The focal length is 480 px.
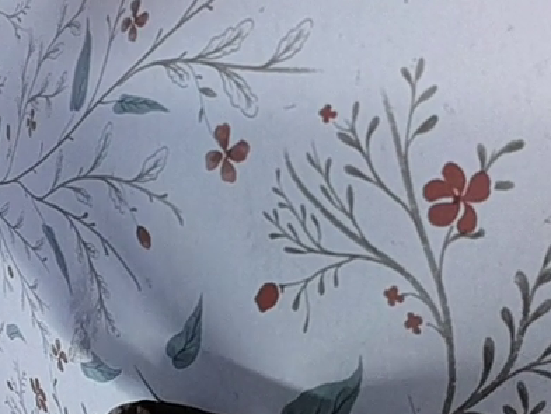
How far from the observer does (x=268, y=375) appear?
111mm

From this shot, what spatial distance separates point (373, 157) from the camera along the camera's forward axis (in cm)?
9.2

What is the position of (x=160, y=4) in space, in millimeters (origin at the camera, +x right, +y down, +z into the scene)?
(-35, -61, 133)

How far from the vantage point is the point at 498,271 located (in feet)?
0.250

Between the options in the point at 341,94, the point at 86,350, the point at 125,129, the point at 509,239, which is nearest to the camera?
the point at 509,239

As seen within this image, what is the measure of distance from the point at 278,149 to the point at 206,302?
4.5cm

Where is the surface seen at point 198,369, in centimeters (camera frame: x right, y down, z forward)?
(-2.2, 4.5, 12.7)

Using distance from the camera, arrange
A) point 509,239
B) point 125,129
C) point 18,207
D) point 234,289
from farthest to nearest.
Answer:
point 18,207
point 125,129
point 234,289
point 509,239

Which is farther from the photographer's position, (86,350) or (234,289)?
(86,350)

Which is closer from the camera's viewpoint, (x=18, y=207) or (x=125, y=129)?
(x=125, y=129)

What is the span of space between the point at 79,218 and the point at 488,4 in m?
0.149

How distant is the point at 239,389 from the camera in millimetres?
117

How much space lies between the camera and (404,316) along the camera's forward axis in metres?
0.088

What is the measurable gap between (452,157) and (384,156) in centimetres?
1.4

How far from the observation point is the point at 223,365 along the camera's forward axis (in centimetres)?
12.0

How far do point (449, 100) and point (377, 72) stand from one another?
16mm

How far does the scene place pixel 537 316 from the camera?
0.072 m

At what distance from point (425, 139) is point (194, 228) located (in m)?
0.066

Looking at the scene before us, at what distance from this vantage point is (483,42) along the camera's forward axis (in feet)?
0.250

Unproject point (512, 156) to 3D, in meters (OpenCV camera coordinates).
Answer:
(0.040, -0.009, 0.074)

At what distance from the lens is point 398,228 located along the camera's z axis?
8.8cm

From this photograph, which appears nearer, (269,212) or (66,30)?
(269,212)

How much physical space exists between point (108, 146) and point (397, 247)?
0.343ft
